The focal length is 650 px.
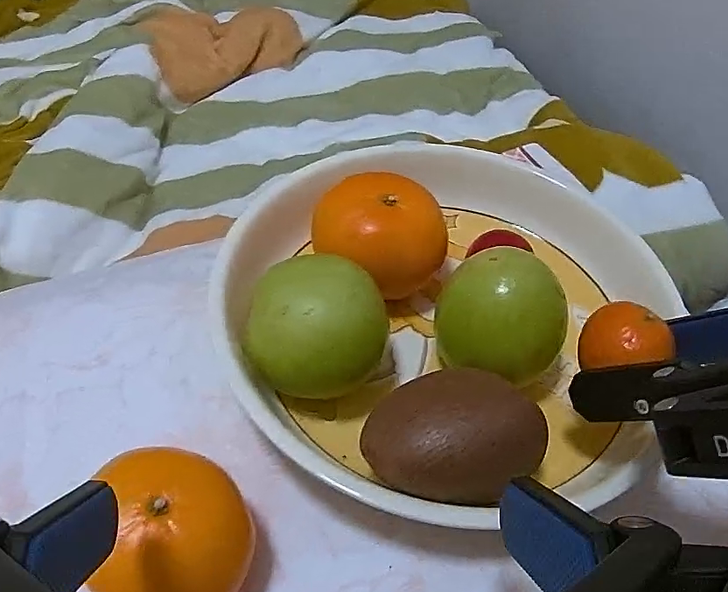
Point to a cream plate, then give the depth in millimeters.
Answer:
[227,291], 250 millimeters

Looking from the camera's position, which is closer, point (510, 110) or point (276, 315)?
point (276, 315)

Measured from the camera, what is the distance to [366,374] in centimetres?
23.4

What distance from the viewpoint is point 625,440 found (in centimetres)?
23.7

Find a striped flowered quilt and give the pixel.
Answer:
[47, 124]

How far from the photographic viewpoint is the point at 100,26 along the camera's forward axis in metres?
0.86

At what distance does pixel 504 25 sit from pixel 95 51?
71.0 centimetres

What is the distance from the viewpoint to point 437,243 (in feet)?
0.89

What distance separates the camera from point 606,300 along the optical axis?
298mm

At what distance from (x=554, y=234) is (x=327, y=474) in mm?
184

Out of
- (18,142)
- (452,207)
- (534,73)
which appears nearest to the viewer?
(452,207)

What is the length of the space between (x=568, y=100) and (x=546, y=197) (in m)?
0.77

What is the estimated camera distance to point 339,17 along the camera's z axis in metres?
0.90

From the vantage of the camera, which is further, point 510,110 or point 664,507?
point 510,110

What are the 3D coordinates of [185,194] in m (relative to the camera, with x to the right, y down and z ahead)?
(-0.176, -0.102, 0.633)

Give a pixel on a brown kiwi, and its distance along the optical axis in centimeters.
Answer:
(454, 435), 19.9 centimeters

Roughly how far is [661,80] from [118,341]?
798mm

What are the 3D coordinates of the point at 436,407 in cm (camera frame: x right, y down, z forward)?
(2.3, 3.5, 20.3)

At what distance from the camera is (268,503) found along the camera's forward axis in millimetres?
226

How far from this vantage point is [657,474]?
9.60 inches

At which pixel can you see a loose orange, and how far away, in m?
(174,536), 0.171 m
